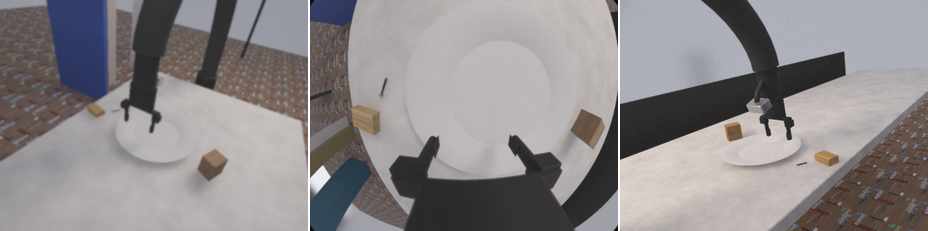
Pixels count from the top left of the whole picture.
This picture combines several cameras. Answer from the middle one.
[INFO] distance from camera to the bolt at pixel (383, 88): 0.120 m
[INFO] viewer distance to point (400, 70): 0.117 m
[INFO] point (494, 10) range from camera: 0.083 m
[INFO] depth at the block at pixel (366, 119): 0.119 m
